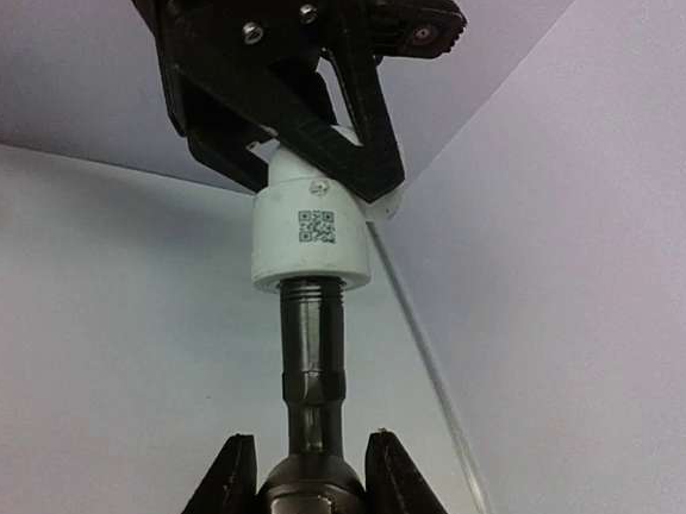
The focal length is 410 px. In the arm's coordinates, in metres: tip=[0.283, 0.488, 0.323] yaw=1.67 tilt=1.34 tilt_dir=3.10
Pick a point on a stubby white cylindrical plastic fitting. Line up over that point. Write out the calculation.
Stubby white cylindrical plastic fitting: at (309, 229)
Spot straight below the gripper: (318, 452)
Error right in the image ~ -0.017 m
Error up in the image ~ 0.049 m
Image right, in the arm's axes = (cos(yaw), sin(yaw)) = (cos(1.67), sin(1.67)) = (-0.099, 0.995)
Image up, in the arm's axes = (-sin(yaw), cos(yaw)) = (-0.995, -0.099)
Move = error right * image right + error up * image up = -0.017 * (-0.099, 0.995) + 0.049 * (-0.995, -0.099) = (-0.047, -0.022) m
Goal = tip + move = (0.283, 0.488) + (-0.047, -0.022) = (0.236, 0.466) m
Length of the move = sqrt((-0.047)**2 + (-0.022)**2) = 0.052 m
Lined up already (within 0.02 m)? 0.052 >= 0.02, so no
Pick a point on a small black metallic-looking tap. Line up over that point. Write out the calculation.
Small black metallic-looking tap: at (313, 353)
Spot straight below the gripper: (318, 452)
Error right in the image ~ -0.008 m
Error up in the image ~ 0.021 m
Image right, in the arm's axes = (cos(yaw), sin(yaw)) = (cos(1.67), sin(1.67)) = (-0.099, 0.995)
Image up, in the arm's axes = (-sin(yaw), cos(yaw)) = (-0.995, -0.099)
Move = error right * image right + error up * image up = -0.008 * (-0.099, 0.995) + 0.021 * (-0.995, -0.099) = (-0.020, -0.010) m
Goal = tip + move = (0.283, 0.488) + (-0.020, -0.010) = (0.263, 0.478) m
Length of the move = sqrt((-0.020)**2 + (-0.010)**2) = 0.022 m
Lined up already (within 0.02 m)? 0.022 >= 0.02, so no
